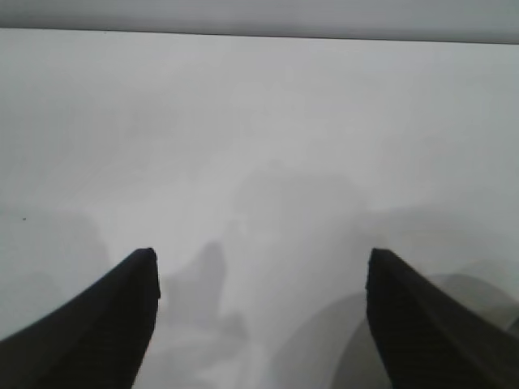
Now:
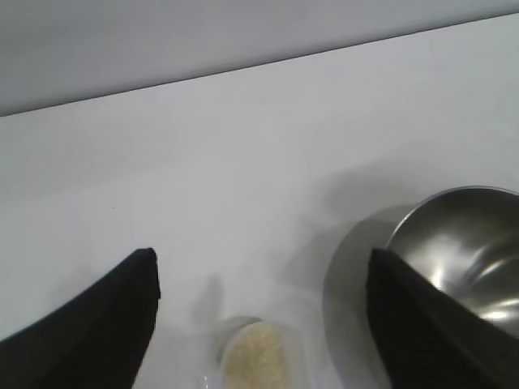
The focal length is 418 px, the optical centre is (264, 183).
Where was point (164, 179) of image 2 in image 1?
[112, 184]
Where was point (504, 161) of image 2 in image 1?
out of view
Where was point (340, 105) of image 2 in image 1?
[381, 122]
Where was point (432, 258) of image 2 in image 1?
hidden
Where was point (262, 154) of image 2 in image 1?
[268, 171]
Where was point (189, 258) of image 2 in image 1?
hidden
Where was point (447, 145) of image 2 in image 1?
[499, 202]
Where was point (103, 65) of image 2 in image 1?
out of view
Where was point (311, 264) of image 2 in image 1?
[314, 350]
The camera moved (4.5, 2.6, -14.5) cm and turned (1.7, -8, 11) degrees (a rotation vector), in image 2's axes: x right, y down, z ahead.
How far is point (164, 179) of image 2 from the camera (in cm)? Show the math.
In image 1: (112, 184)
Lens distortion: small
With the camera's turn undone = (112, 184) rotated by (-1.7, 8, -11) degrees = (179, 219)
Shift in y = 219 − 179 = 40 px
Pixels from centre = 219 − 183 = 36 px
Depth = (focal length × move down − pixels from centre × move ahead) ÷ shift = (418 × 2.6 − 36 × (-14.5)) ÷ 40 = (1086.8 − (-522)) ÷ 40 = 1608.8 ÷ 40 = 40.2 cm
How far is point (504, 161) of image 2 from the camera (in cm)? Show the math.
In image 1: out of view, so can't triangulate
Depth ≈ 48.5 cm
